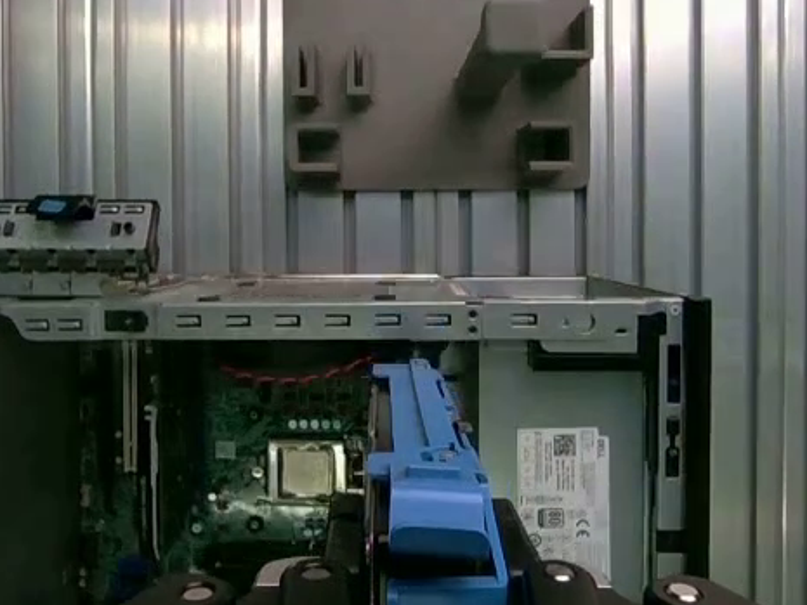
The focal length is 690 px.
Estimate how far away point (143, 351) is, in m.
0.452
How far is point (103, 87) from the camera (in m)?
0.472
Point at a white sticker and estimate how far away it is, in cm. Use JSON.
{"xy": [561, 468], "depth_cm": 31.6}
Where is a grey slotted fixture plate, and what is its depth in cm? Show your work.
Location: (441, 26)
Edge pixels: (286, 27), (591, 24)
Size in pixels = √((591 - 286)² + (27 - 24)²) = 305 px
Real size ≈ 19.9 cm
Distance = focal length · real size / size in pixels = 690 · 19.9 / 305 = 45.0 cm
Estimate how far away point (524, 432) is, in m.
0.316
